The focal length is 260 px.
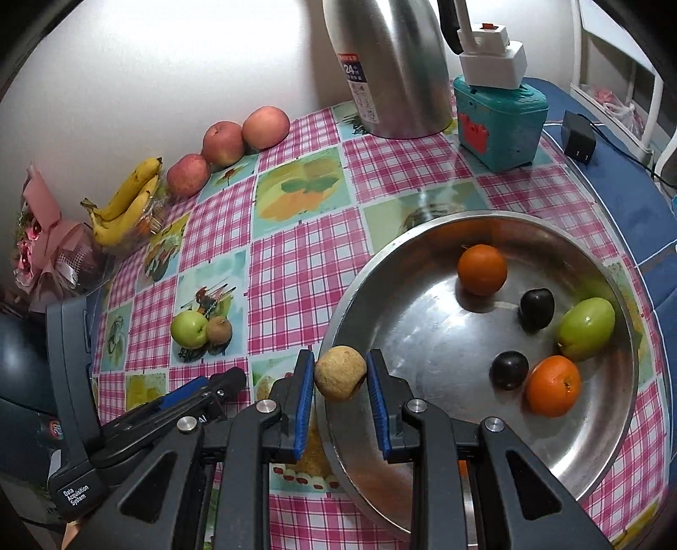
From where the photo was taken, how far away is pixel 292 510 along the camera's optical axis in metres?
0.150

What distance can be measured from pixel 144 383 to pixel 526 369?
39.8cm

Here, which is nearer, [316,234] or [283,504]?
[283,504]

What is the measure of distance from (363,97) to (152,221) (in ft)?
1.260

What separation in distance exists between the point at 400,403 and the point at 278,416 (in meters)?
0.042

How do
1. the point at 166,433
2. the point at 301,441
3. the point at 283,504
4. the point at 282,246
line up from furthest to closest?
1. the point at 282,246
2. the point at 283,504
3. the point at 166,433
4. the point at 301,441

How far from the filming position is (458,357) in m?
0.164

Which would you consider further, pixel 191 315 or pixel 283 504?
pixel 191 315

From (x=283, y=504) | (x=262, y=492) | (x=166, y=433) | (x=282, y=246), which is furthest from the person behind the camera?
(x=282, y=246)

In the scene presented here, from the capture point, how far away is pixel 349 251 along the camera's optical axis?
226mm

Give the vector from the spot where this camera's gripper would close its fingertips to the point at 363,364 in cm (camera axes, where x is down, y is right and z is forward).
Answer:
(-0.1, 1.1, -0.7)

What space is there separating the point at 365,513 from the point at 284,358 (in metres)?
0.136

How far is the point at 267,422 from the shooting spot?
7.3 cm

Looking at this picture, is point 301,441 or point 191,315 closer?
point 301,441

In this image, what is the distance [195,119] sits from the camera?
0.330 metres

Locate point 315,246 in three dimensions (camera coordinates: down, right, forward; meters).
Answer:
(-0.042, -0.021, 0.241)

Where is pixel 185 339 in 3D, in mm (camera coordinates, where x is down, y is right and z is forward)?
(47, -146, 215)

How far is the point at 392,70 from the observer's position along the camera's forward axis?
190mm

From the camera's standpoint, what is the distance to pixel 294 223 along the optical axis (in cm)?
26.2

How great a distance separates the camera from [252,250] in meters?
0.268

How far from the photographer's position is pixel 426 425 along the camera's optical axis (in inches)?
2.72

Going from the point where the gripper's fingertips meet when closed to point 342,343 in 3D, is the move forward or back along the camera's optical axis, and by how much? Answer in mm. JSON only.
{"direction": "forward", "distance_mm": 38}

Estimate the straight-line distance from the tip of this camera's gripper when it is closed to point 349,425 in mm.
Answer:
54

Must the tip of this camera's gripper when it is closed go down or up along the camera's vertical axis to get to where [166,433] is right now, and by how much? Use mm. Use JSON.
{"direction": "down", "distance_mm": 35}

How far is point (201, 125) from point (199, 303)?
326mm

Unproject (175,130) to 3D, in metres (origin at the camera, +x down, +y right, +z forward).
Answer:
(-0.291, -0.292, 0.333)

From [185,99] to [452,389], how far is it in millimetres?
530
